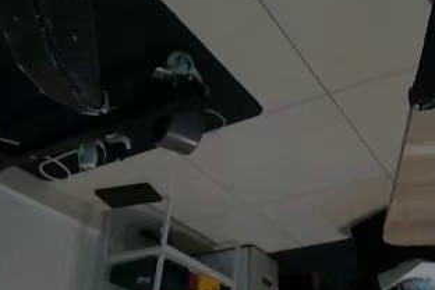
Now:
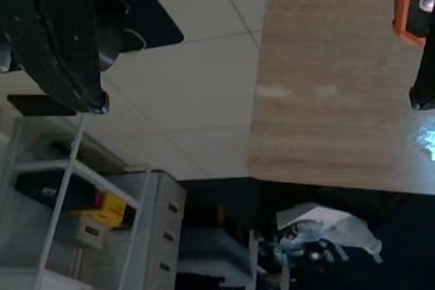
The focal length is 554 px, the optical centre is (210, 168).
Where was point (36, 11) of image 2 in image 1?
on the gripper
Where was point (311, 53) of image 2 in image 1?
out of view
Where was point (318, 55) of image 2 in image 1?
out of view
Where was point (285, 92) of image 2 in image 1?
out of view
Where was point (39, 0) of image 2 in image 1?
on the gripper
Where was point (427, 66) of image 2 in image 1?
on the gripper
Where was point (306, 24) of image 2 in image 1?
out of view
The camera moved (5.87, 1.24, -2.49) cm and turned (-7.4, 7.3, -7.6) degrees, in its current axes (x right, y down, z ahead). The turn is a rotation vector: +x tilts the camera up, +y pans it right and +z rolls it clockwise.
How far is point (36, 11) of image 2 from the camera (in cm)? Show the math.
Same point in image 1: it moves with the camera, so can't triangulate
Depth by eye: about 7.5 cm
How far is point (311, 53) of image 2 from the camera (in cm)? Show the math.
Same point in image 1: out of view, so can't triangulate
Depth by eye: about 38.7 cm
